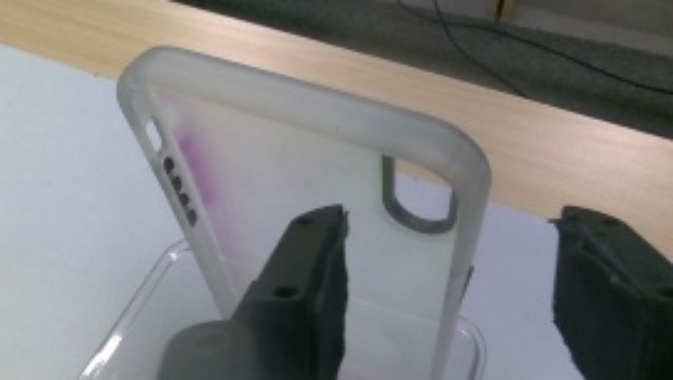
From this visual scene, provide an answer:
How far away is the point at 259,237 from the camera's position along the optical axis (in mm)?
141

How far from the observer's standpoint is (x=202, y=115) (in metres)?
0.112

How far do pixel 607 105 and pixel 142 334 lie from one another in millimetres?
1287

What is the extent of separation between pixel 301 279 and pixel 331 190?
29 millimetres

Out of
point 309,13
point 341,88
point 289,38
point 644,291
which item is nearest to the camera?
point 644,291

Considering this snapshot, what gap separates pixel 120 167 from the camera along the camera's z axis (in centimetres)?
29.1

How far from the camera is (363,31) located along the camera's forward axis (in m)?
1.472

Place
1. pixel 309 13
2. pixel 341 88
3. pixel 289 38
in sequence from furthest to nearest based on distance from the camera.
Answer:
pixel 309 13, pixel 289 38, pixel 341 88

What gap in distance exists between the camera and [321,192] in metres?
0.109

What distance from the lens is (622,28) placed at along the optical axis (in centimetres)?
140.9

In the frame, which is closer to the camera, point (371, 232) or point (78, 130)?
point (371, 232)

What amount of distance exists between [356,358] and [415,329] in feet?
0.134

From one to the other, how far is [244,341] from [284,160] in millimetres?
48

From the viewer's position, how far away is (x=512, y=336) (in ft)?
0.713

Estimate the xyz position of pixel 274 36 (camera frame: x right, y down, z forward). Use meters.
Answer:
(-0.041, -0.107, 0.388)

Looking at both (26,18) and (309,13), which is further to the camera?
(309,13)

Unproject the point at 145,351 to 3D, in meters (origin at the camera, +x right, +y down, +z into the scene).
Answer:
(-0.077, 0.066, 0.228)

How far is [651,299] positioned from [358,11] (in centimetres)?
154.7

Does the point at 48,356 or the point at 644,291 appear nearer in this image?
the point at 644,291

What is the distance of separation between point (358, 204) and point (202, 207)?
0.163ft

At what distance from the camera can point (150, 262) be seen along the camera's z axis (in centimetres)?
25.6

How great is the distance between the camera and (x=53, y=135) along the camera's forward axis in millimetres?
308

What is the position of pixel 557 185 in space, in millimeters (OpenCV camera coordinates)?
(125, -3, 293)
